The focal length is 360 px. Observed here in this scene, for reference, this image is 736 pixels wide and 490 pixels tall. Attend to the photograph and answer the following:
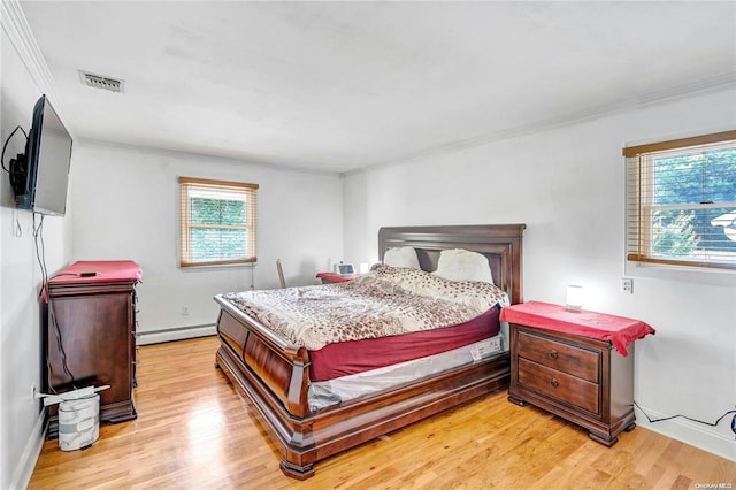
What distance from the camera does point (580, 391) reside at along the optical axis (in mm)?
2570

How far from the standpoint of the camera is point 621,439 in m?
2.49

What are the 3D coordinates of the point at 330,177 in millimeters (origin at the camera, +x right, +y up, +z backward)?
(-638, 1149, -6125)

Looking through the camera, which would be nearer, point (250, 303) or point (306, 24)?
point (306, 24)

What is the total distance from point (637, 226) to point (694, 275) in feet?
1.60

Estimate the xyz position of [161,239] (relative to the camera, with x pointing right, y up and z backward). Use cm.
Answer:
(-265, 7, -460)

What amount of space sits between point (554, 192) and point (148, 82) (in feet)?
11.1

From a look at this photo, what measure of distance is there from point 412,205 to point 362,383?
9.37 ft

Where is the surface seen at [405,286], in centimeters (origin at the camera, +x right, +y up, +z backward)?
(41, -46, -391)

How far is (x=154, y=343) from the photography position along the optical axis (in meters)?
4.50

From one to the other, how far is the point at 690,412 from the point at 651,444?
14.4 inches

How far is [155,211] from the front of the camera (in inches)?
180

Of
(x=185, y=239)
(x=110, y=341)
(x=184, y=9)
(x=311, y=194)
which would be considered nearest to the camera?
(x=184, y=9)

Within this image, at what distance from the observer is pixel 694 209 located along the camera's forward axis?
2525mm

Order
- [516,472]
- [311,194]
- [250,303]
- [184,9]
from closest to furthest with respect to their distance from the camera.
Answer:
[184,9] → [516,472] → [250,303] → [311,194]

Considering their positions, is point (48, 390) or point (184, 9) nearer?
point (184, 9)

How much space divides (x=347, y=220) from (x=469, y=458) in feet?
14.4

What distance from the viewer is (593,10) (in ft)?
5.48

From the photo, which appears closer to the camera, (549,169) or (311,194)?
(549,169)

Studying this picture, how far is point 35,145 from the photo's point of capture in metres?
1.76

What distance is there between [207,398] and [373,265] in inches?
113

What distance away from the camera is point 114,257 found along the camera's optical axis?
433cm

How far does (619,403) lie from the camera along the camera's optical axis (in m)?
2.54
